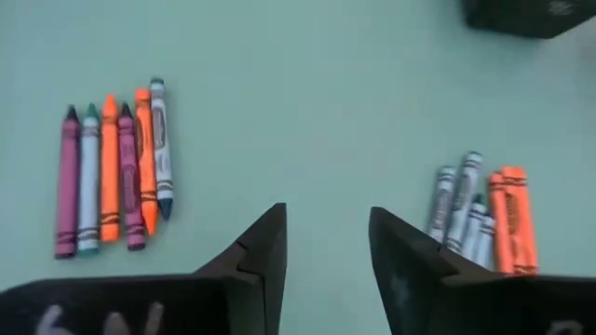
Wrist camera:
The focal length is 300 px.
Copying the photo's arrangement of the orange crayon near <143, 93> and the white-wrapped crayon near <445, 176> onto a shelf, which side would the white-wrapped crayon near <445, 176> occupy, right or left?
Right.

Which vertical rule-of-thirds line is the orange crayon near <143, 93> nearer to: left or right?
Left.

For an arm entering from the left edge of the camera's view, which of the white-wrapped crayon near <445, 176> or the purple crayon near <128, 166> is first in line?
The purple crayon.

Of two statements, 'the purple crayon near <128, 166> is left of the centre' and 'the purple crayon near <128, 166> is right of the centre', which is false, the second or the first?
The second.

